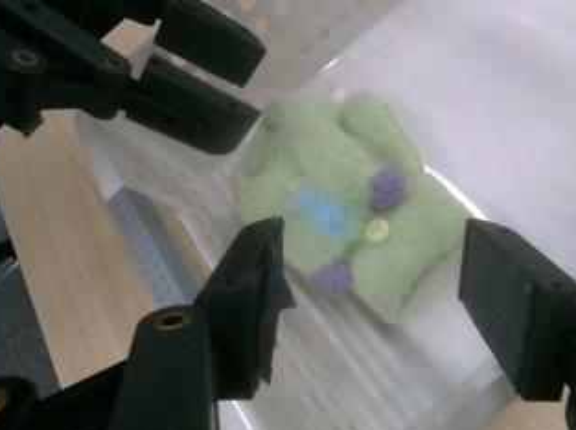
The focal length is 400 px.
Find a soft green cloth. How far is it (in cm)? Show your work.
Position in the image: (326, 144)
Opposite edges: (289, 263), (402, 129)
Size in the image = √((402 - 289)² + (263 - 129)²) = 175 px
True size ≈ 8.0 cm
Depth = focal length · true size / size in the image = 400 · 8.0 / 175 = 18.3 cm
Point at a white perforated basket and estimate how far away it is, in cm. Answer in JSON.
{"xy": [556, 96], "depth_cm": 20.4}
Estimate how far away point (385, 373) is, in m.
0.185
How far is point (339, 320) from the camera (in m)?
0.200
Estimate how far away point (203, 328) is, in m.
0.065
